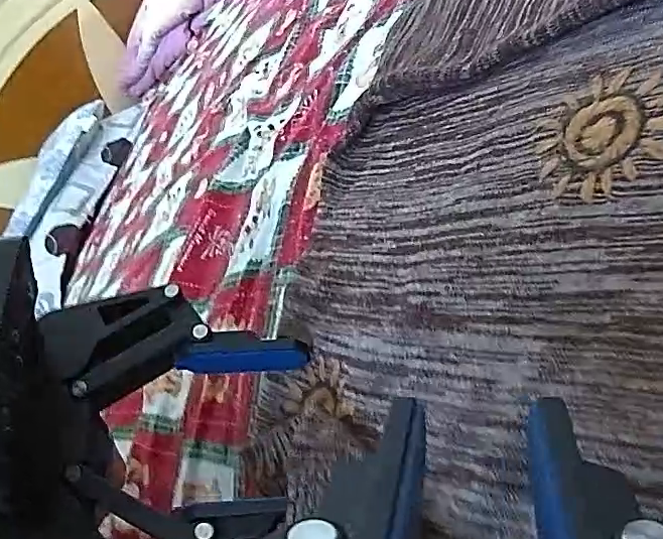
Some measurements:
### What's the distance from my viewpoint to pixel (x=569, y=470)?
3.5 inches

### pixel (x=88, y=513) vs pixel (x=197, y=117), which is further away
pixel (x=197, y=117)

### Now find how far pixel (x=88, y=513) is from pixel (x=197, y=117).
27.3 inches

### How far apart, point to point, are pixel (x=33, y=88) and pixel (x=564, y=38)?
61.8 inches

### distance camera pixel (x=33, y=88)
57.3 inches

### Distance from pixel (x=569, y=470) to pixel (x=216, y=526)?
6.2 inches

